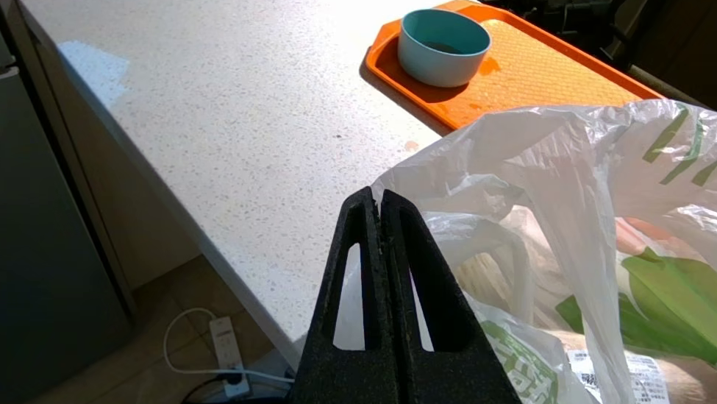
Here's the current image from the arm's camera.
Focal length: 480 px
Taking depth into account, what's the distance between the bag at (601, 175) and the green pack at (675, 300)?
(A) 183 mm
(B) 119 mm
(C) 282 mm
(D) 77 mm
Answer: (A)
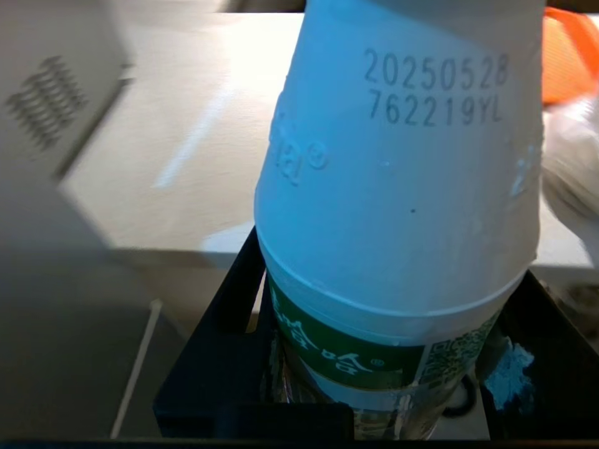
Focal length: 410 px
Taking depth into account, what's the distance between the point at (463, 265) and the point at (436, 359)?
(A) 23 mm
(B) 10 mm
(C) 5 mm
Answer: (A)
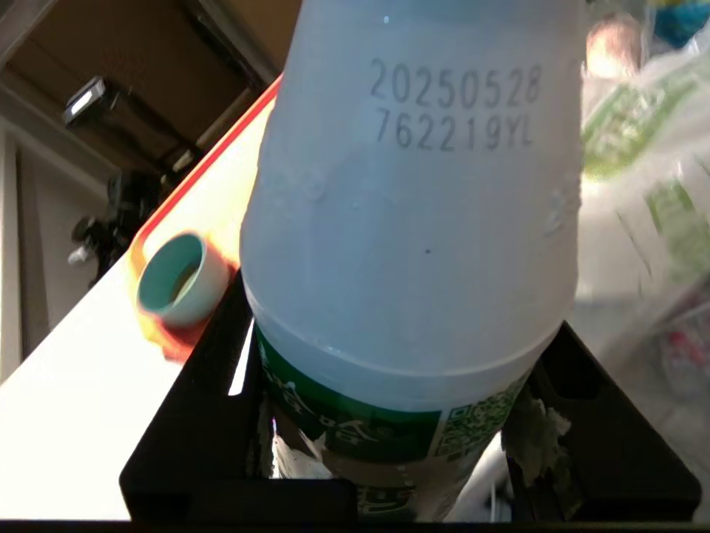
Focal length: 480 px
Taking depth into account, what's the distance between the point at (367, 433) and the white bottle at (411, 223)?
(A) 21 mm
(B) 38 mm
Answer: (B)
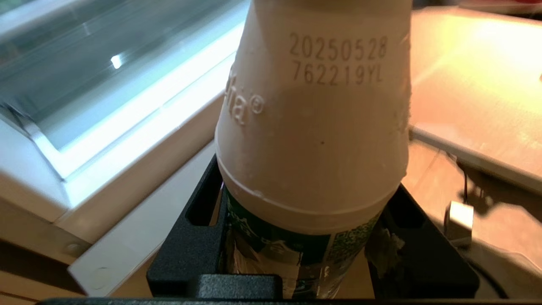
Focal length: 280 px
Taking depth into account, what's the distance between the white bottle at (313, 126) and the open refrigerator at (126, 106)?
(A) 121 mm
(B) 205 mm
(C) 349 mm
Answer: (C)
